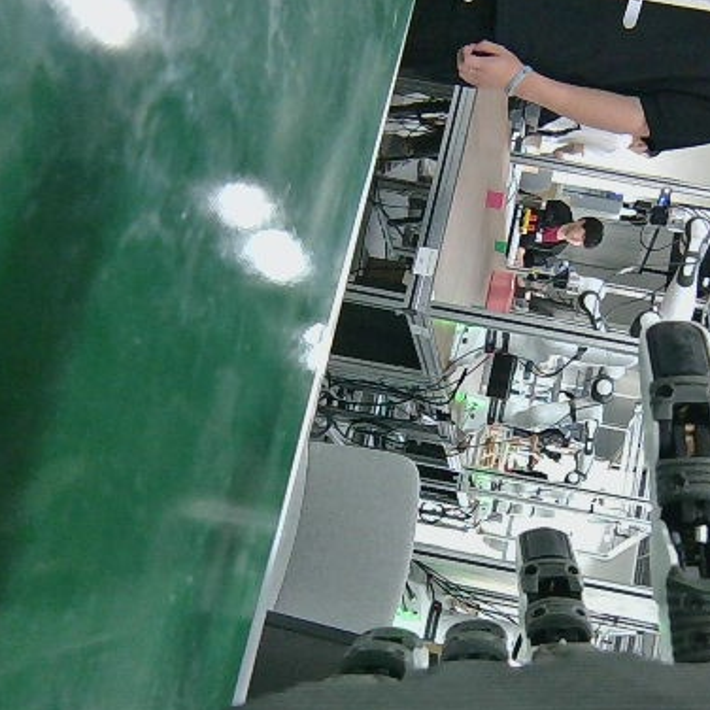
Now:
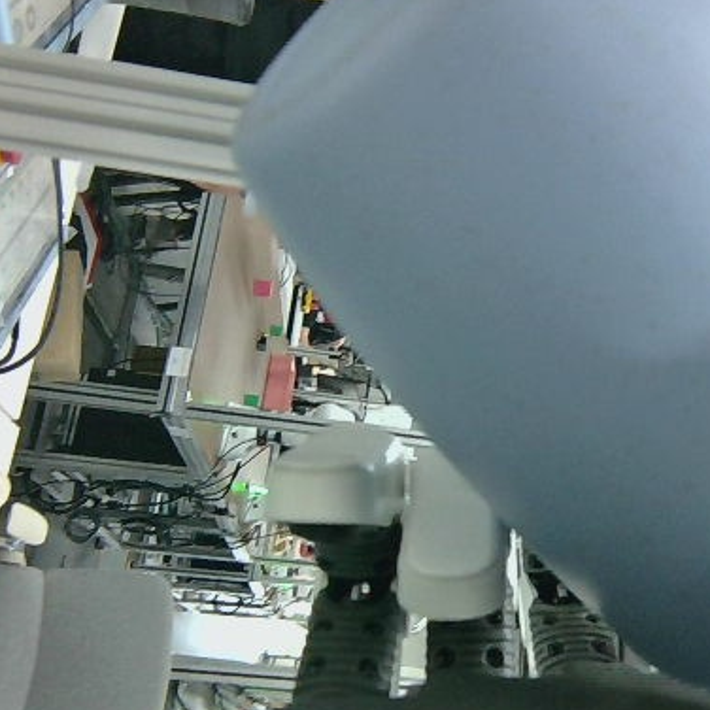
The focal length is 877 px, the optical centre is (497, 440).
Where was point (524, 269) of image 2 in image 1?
out of view
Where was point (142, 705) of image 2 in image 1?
[388, 576]
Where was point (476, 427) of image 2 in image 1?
out of view
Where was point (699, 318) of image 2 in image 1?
out of view
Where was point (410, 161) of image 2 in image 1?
out of view
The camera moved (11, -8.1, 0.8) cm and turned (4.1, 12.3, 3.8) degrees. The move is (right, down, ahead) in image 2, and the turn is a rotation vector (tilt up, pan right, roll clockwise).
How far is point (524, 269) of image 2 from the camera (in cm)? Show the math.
Match in image 1: out of view, so can't triangulate
Depth by eye ≈ 11.0 cm
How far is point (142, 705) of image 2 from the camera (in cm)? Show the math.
Match in image 1: (388, 576)
Lens distortion: small
With the camera's turn undone = (388, 576) rotated by (-4.1, -12.3, -3.8) degrees = (198, 664)
Shift in x = 198 - 142 = 56 px
Pixels from centre = 198 - 497 = -299 px
Depth = (focal length * move right - pixels from centre * move ahead) / shift = (877 * 11 - (-299) * 0.8) / 56 = (9647 - (-239.2)) / 56 = 9886.2 / 56 = 176.5 cm
